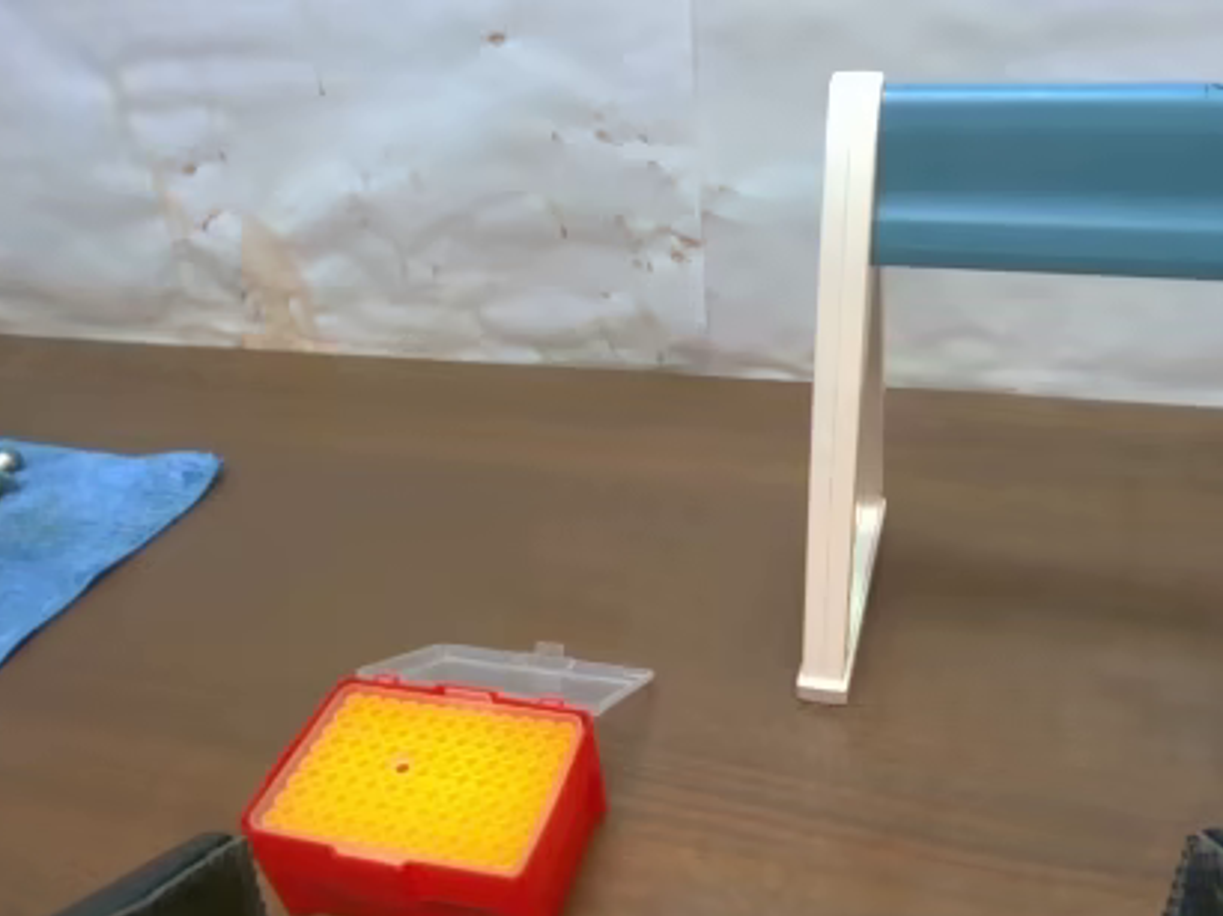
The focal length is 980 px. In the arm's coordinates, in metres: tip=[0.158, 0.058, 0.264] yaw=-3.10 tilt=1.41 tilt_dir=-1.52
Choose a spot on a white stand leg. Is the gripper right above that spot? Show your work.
White stand leg: pixel (848, 359)
Spot straight below the gripper: below the image
Error right in the image ≈ 0.046 m
Error up in the image ≈ 0.324 m
Image right, in the arm's axes = (cos(yaw), sin(yaw)) = (cos(-3.10), sin(-3.10)) = (-0.999, -0.042)
Image up, in the arm's axes = (-sin(yaw), cos(yaw)) = (0.042, -0.999)
Move = error right × image right + error up × image up = 0.046 × (-0.999, -0.042) + 0.324 × (0.042, -0.999) = (-0.032, -0.326) m
New position = tip + move = (0.158, 0.058) + (-0.032, -0.326) = (0.126, -0.268) m
Length of the move = √((-0.032)² + (-0.326)²) = 0.328 m
Lined up (within 0.02 m)? 0.328 ≥ 0.02, so no
